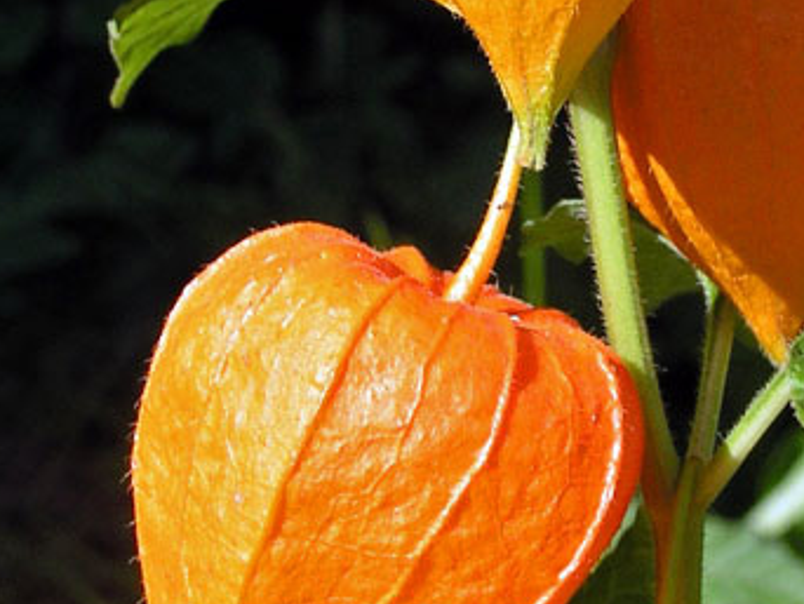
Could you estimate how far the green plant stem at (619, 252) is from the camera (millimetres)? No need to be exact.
374 mm
